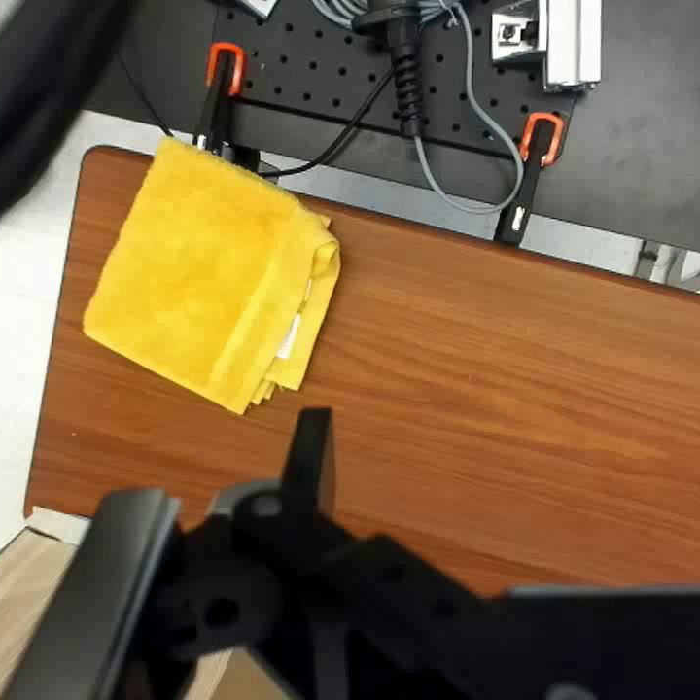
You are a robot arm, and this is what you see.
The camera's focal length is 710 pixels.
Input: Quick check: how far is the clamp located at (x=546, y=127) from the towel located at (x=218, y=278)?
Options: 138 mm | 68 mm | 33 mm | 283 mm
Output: 283 mm
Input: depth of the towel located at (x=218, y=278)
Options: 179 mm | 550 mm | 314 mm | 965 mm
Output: 550 mm
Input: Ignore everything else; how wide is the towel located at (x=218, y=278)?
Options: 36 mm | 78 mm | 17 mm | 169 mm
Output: 169 mm
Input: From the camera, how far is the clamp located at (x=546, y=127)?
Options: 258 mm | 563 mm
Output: 563 mm
